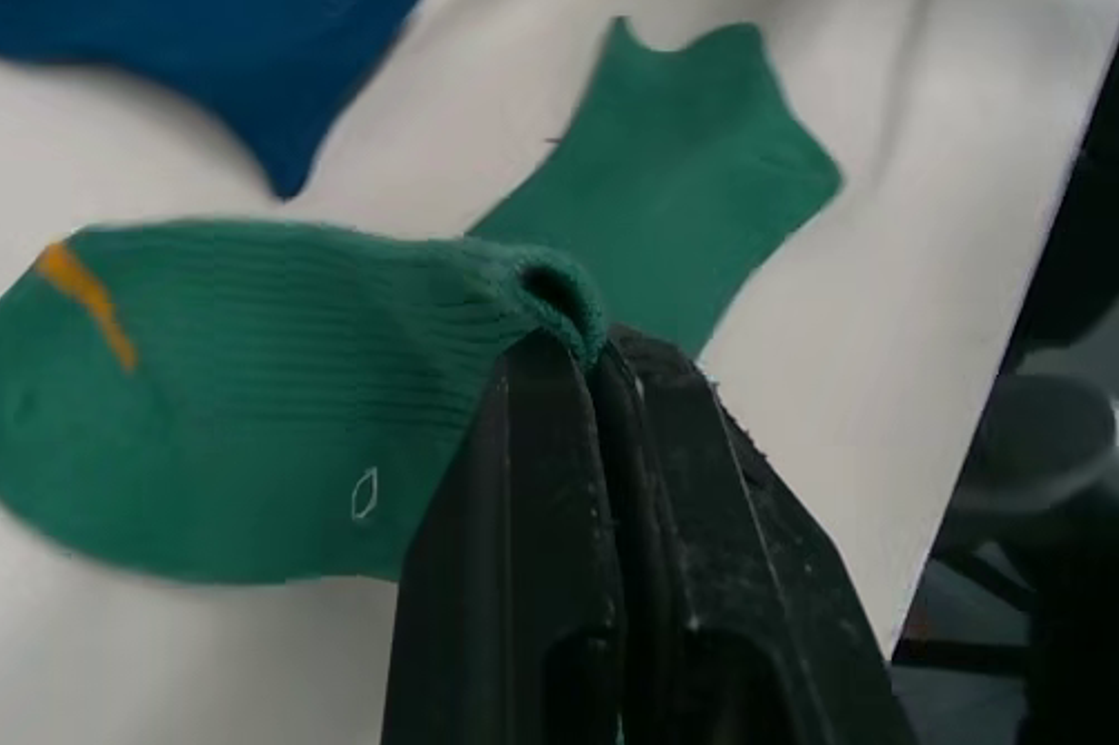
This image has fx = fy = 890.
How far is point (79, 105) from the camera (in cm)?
26.5
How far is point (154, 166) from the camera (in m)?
0.26
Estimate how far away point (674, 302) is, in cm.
26.8
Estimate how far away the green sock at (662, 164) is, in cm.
29.7
